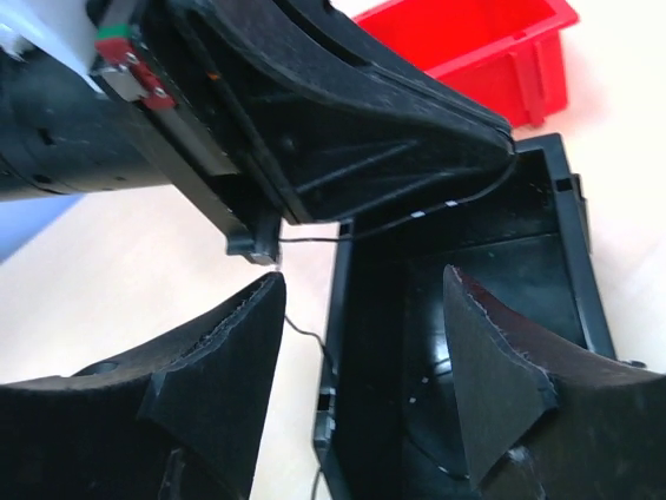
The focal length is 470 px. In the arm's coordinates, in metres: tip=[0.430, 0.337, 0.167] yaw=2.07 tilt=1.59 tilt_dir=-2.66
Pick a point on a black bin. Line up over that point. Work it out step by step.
Black bin: pixel (389, 443)
Where the gripper would land: (467, 415)
Offset right in the image ≈ -0.038 m
Offset up in the image ≈ -0.013 m
Image right, in the arm's axes = (cos(yaw), sin(yaw)) = (cos(2.07), sin(2.07)) = (-0.479, 0.878)
Image up, in the arm's axes = (-sin(yaw), cos(yaw)) = (-0.878, -0.479)
Move = offset right × image right + offset up × image up = -0.038 × (-0.479, 0.878) + (-0.013) × (-0.878, -0.479) = (0.030, -0.027) m
New position = tip + move = (0.430, 0.337) + (0.030, -0.027) = (0.460, 0.310) m
Distance to move = √(0.030² + (-0.027)²) = 0.040 m
Lined up before moving (within 0.02 m)? 0.040 ≥ 0.02, so no
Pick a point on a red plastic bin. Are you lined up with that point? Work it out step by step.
Red plastic bin: pixel (480, 27)
Where the gripper would land: (467, 415)
Offset right in the image ≈ 0.063 m
Offset up in the image ≈ 0.285 m
Image right, in the arm's axes = (cos(yaw), sin(yaw)) = (cos(2.07), sin(2.07)) = (-0.479, 0.878)
Image up, in the arm's axes = (-sin(yaw), cos(yaw)) = (-0.878, -0.479)
Move = offset right × image right + offset up × image up = 0.063 × (-0.479, 0.878) + 0.285 × (-0.878, -0.479) = (-0.280, -0.081) m
New position = tip + move = (0.430, 0.337) + (-0.280, -0.081) = (0.150, 0.256) m
Distance to move = √((-0.280)² + (-0.081)²) = 0.291 m
Lined up (within 0.02 m)? 0.291 ≥ 0.02, so no
